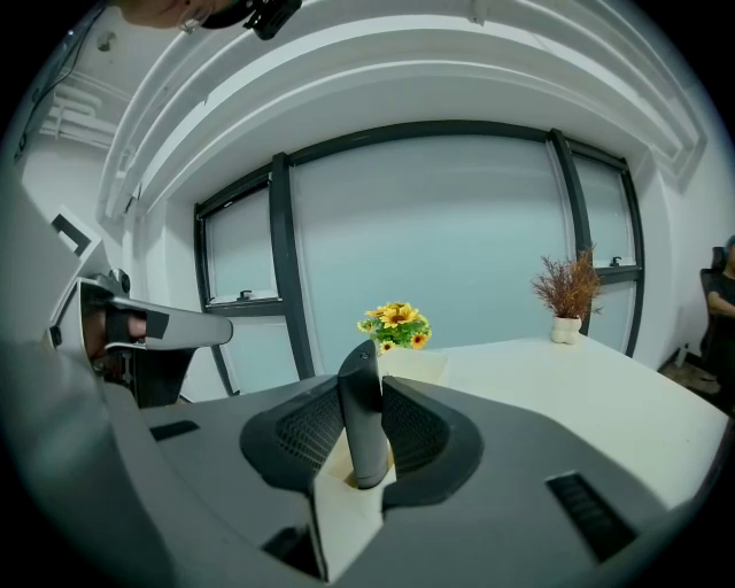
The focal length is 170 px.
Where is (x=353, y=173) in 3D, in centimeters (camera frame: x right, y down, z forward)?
(-8.2, -63.9, 82.6)

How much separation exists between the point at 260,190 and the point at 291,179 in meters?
0.23

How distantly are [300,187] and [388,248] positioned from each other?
2.099 feet

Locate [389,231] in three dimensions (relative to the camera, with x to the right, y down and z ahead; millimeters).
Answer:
(107, -304, 830)

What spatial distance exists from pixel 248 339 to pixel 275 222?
841 mm

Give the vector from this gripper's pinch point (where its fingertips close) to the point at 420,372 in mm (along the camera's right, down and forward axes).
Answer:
(104, 95, 192)

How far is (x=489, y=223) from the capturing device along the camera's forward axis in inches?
28.66

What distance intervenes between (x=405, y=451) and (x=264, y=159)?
132.0 centimetres

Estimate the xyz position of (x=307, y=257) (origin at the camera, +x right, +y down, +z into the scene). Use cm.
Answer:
(-34.2, -19.6, 93.2)

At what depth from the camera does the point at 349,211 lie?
2.808 ft

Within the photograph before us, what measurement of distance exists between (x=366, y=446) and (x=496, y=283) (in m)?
0.93

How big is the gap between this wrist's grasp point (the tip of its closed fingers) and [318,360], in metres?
0.99

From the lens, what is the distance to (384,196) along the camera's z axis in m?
0.81

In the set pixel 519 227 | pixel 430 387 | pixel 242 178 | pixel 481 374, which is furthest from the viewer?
pixel 242 178

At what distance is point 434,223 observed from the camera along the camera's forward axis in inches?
30.85

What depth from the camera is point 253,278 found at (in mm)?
1008

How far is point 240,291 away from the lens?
1.05 metres

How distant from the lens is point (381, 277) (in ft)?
2.84

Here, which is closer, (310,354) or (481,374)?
(481,374)

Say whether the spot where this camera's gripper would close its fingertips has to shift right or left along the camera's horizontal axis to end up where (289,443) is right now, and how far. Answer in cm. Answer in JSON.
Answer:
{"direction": "left", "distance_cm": 2.4}

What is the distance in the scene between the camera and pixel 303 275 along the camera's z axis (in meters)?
0.94

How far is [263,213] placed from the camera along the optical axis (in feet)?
3.02

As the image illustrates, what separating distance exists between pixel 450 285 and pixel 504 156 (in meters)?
0.80

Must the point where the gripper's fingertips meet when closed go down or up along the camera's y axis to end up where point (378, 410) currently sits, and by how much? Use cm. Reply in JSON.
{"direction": "down", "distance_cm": 2.3}

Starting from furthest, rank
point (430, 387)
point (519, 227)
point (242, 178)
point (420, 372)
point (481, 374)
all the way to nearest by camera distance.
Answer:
point (242, 178) > point (519, 227) > point (481, 374) > point (420, 372) > point (430, 387)

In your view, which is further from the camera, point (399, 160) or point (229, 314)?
point (229, 314)

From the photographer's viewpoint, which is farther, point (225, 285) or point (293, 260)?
point (225, 285)
